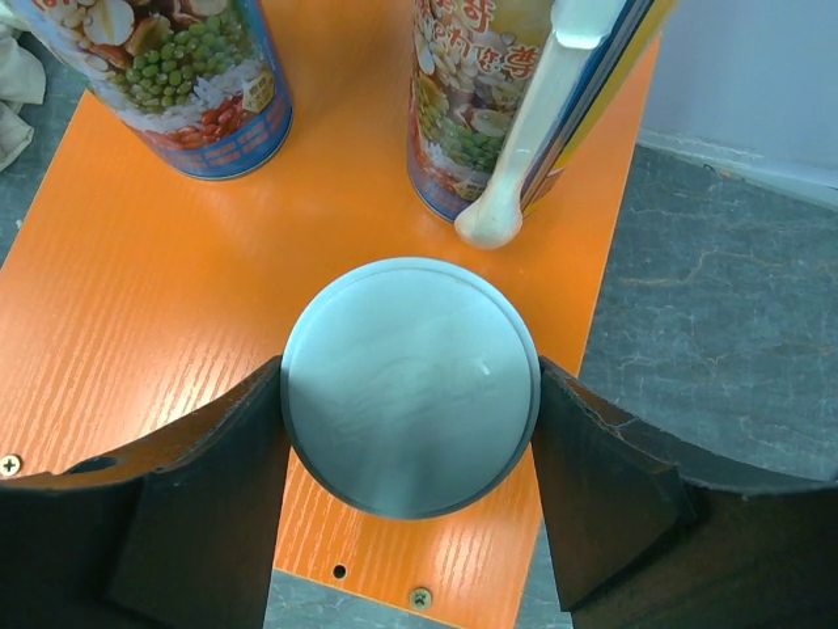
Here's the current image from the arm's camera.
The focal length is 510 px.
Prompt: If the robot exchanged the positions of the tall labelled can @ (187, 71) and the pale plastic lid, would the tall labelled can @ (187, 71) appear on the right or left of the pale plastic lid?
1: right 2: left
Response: 1

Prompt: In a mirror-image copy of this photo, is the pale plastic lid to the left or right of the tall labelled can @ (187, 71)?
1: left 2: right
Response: 1

